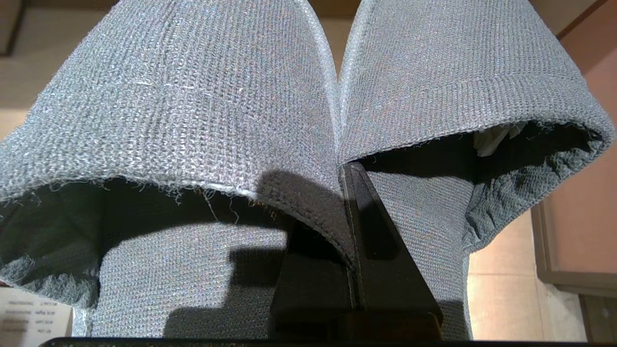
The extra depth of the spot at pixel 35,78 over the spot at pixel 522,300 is 6.3 inches.
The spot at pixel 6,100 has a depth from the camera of 27.3 inches.
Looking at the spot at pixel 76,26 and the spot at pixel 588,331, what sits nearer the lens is the spot at pixel 588,331.
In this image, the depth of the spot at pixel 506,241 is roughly 22.5 inches.
